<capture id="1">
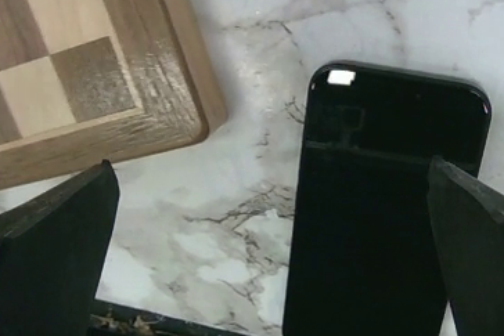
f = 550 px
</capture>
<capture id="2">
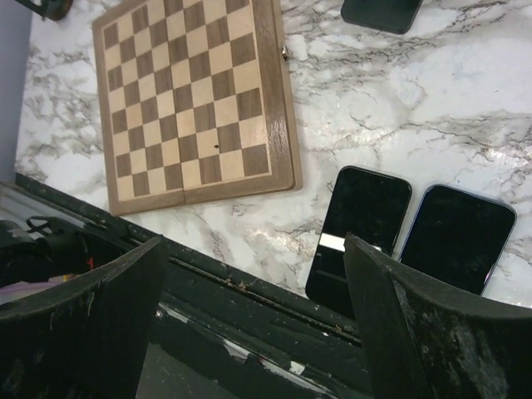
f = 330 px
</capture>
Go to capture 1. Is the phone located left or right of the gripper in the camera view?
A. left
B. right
B.
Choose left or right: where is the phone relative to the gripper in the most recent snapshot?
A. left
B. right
B.
